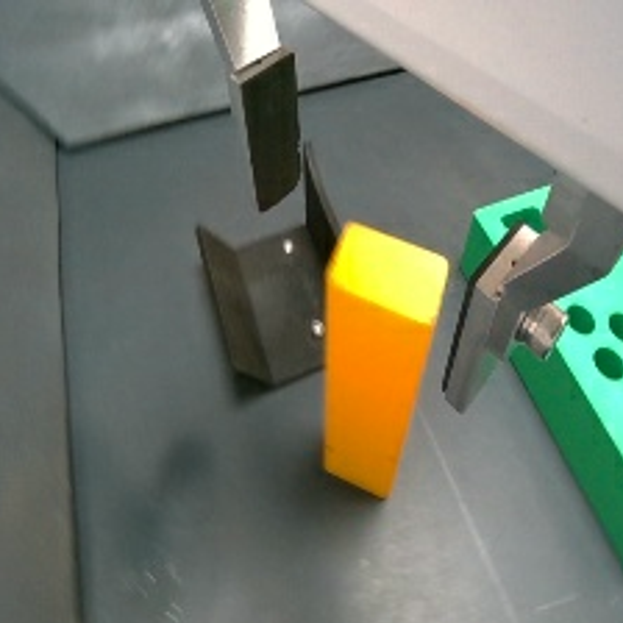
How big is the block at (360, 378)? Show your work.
Physical size: about 14.6 cm
Edges: (335, 474), (397, 240)
Size in the image = sqrt((397 - 335)^2 + (474 - 240)^2) = 242 px
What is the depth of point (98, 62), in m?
0.453
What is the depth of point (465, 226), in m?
0.432
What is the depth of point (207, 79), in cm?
48.9
